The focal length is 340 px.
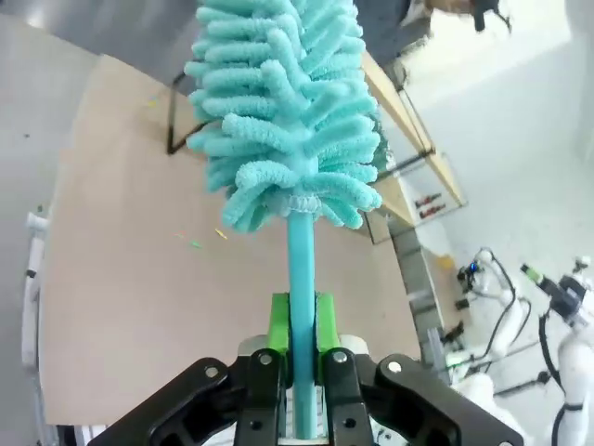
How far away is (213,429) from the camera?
10.0cm

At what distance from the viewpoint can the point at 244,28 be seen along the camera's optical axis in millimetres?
122

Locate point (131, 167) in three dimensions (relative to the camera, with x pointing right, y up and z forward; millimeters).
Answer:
(-264, 97, 488)

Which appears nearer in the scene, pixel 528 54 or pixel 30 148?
pixel 30 148

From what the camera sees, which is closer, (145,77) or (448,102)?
(145,77)

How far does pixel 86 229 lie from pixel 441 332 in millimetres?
2175

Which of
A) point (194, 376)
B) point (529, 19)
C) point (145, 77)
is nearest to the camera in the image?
point (194, 376)

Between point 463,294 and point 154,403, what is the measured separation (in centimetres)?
304.0

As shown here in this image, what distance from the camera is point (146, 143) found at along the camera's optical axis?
1.735 ft

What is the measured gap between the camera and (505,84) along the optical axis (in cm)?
208.3

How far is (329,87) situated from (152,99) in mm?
571

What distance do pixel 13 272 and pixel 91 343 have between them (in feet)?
2.91

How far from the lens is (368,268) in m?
1.04

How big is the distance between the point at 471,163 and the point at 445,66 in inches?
50.96

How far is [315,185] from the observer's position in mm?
126

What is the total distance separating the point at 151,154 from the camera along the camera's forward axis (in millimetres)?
533

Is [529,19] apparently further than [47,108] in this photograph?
Yes

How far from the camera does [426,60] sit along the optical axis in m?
2.25

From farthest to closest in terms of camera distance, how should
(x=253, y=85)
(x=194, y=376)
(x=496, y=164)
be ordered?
(x=496, y=164) > (x=253, y=85) > (x=194, y=376)

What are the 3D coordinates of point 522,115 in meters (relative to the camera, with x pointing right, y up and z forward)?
(2.007, 1.004, 2.417)

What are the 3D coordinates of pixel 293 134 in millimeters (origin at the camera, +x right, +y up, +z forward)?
(-1, 36, 125)

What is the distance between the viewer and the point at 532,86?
2.08 metres

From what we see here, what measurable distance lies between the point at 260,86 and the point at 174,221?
442 mm
